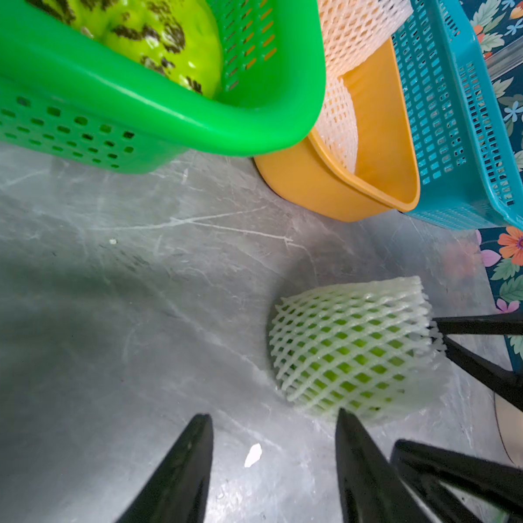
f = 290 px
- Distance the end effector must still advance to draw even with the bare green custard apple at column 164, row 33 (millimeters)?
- 66 millimeters
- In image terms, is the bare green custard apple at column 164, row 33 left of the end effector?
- Yes
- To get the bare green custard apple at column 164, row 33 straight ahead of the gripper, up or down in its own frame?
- Up
